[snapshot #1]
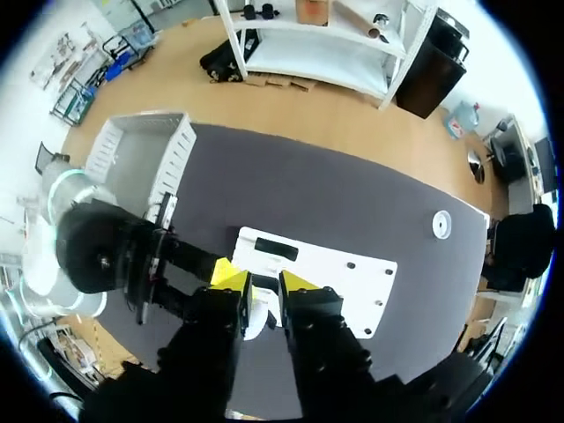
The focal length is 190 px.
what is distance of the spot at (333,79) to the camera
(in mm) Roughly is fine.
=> That's 1050 millimeters.
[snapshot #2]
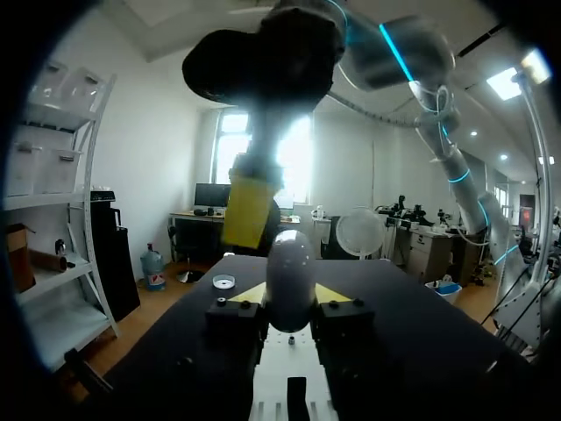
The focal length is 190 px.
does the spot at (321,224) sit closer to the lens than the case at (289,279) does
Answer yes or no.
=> No
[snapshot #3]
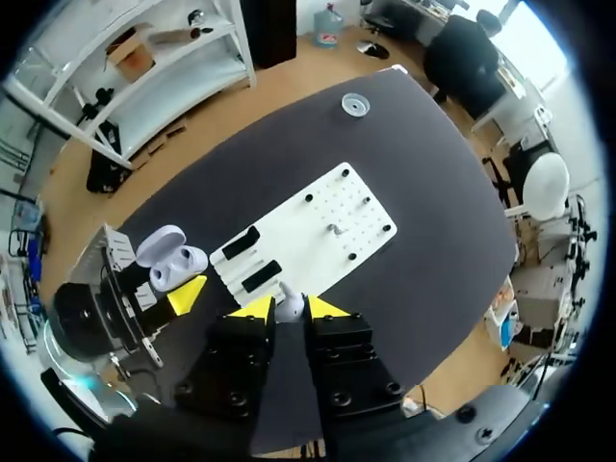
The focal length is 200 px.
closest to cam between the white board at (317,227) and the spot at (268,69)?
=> The white board at (317,227).
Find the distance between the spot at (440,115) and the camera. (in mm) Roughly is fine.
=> About 384 millimeters.
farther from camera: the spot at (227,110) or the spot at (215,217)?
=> The spot at (227,110) lies farther out.
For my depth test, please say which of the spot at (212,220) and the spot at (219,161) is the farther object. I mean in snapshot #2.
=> Probably the spot at (219,161).
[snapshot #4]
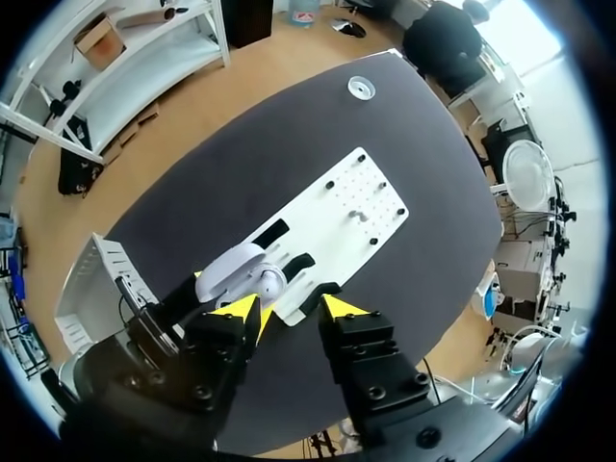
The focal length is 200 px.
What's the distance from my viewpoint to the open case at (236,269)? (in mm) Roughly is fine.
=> Approximately 105 millimeters.
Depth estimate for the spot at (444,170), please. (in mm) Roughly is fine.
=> Roughly 374 millimeters.
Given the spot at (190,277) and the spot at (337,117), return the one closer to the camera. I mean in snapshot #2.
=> The nearer one is the spot at (190,277).
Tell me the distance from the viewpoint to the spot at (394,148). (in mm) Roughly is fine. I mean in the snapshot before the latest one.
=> The depth is 362 millimeters.
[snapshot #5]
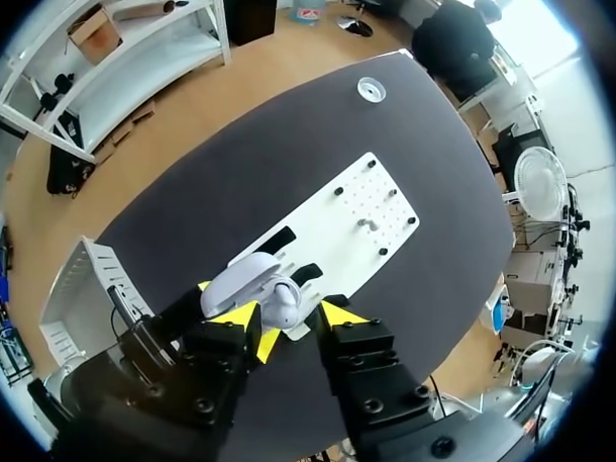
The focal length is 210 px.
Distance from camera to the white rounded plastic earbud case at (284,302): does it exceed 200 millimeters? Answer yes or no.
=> No
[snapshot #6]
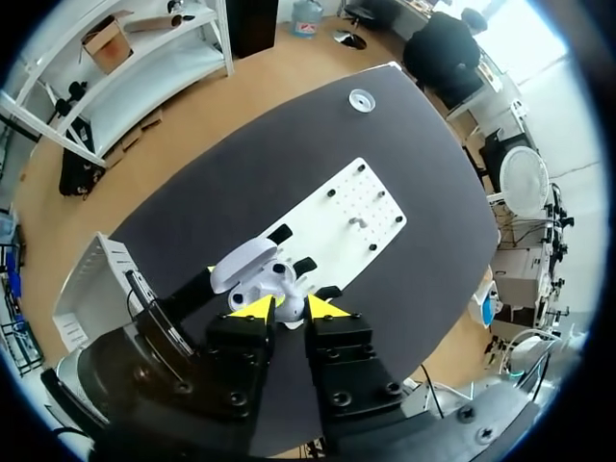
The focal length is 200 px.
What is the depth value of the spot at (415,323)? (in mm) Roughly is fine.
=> I'd estimate 353 millimeters.
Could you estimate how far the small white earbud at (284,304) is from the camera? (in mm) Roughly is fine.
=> Roughly 115 millimeters from the viewpoint.
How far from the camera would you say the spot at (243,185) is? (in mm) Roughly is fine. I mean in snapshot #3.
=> 350 millimeters, roughly.
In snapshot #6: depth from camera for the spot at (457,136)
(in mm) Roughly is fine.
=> It's about 1431 millimeters away.
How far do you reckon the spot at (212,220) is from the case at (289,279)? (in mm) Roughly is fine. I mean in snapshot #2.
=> Roughly 2168 millimeters in a straight line.
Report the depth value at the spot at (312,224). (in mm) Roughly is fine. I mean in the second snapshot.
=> Looks like 2645 millimeters.
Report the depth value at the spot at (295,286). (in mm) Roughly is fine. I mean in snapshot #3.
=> Looks like 319 millimeters.
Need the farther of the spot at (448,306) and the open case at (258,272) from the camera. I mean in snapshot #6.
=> Looks like the spot at (448,306).
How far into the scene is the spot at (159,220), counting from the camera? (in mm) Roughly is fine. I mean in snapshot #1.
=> It's 142 millimeters away.
